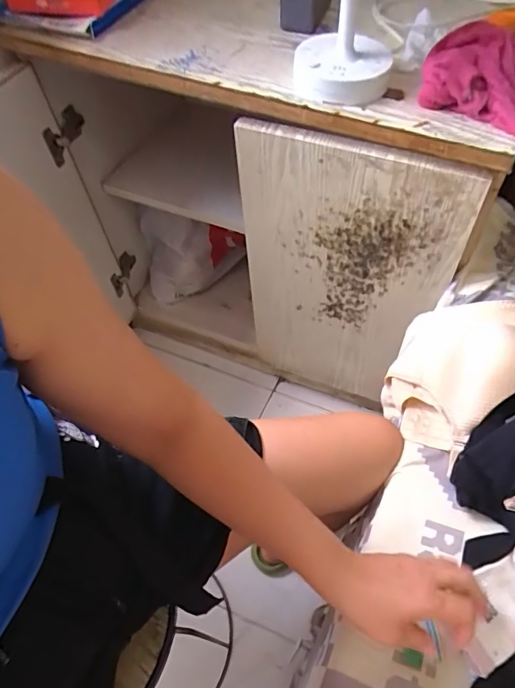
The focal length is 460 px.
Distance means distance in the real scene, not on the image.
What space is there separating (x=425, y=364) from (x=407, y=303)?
0.636ft

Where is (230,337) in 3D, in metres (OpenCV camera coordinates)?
(-0.062, -0.010, 1.140)

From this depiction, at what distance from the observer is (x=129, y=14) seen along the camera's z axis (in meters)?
0.769

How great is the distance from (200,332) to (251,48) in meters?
0.628

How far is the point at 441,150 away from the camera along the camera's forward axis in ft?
1.891

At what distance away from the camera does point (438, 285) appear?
71.6 cm

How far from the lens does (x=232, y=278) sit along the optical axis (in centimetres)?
119.2

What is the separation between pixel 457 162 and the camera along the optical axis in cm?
57.7

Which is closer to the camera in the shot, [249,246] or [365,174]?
[365,174]

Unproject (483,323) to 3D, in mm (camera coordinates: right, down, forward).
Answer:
(296, -24, 586)

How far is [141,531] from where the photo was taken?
16.90 inches

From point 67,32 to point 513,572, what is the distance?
90.9 cm

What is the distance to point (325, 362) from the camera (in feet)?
3.271

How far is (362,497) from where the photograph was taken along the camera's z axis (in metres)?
0.560

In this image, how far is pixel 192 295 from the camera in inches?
47.67

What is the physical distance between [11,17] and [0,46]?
0.162ft

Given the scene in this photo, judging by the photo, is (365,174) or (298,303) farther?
(298,303)

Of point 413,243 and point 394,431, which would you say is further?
point 413,243

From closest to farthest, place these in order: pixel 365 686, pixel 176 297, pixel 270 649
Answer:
pixel 365 686
pixel 270 649
pixel 176 297

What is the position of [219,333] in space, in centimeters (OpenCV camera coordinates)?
(-9.0, -1.9, 115.4)

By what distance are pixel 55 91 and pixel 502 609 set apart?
103.9cm

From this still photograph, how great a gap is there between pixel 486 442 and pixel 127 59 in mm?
704

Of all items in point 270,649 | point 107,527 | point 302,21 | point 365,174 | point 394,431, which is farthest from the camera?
point 270,649
